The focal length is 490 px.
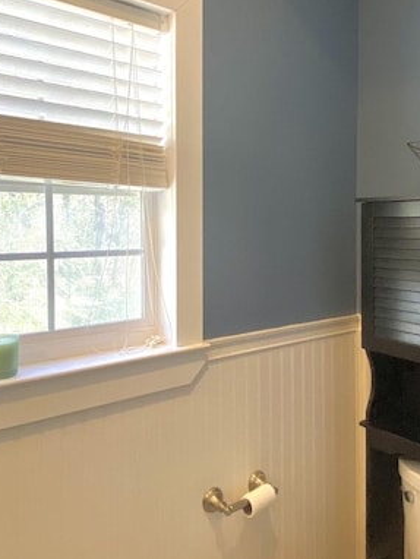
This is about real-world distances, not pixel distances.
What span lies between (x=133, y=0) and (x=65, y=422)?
1.00 metres

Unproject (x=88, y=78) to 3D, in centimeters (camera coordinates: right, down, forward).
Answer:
(-29, -49, 117)

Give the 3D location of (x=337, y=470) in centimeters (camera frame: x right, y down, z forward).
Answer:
(44, 63, 170)

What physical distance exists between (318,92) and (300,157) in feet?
0.75

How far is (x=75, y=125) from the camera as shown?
1.14 meters

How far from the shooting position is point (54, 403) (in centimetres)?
111

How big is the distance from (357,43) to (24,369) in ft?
4.83

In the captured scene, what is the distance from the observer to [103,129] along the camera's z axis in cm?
117

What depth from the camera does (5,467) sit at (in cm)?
108

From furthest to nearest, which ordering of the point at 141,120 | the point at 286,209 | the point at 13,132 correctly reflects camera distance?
the point at 286,209 > the point at 141,120 > the point at 13,132

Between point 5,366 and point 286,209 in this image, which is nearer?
point 5,366

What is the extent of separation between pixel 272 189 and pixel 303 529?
42.5 inches

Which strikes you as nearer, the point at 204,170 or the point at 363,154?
the point at 204,170

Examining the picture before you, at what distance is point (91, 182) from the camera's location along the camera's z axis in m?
1.16

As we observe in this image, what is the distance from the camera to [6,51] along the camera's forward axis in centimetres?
106

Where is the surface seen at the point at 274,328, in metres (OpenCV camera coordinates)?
(0.20, 0.14, 1.50)

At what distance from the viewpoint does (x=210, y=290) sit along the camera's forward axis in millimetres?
1358

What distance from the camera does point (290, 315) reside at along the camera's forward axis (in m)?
1.54

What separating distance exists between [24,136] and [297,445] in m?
1.18

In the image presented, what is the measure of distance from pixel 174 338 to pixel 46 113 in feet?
2.06

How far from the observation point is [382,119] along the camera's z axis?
1610mm

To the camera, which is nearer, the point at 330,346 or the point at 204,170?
the point at 204,170

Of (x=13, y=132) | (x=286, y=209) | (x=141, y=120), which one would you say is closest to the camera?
(x=13, y=132)
